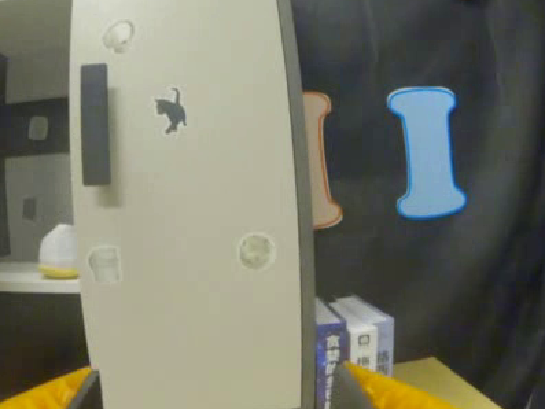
**For my depth test, please say which of the shoe seen at 58,251 and the spot at pixel 416,380 is the farther object.
(A) the spot at pixel 416,380
(B) the shoe seen at 58,251**
A

**I want to know how far the spot at pixel 106,268 is from the camera.
(A) 95 cm
(B) 48 cm**
B

**Estimate how far from the lens the spot at pixel 407,212 is.
(A) 277 cm
(B) 96 cm
(C) 195 cm
(D) 137 cm**
B

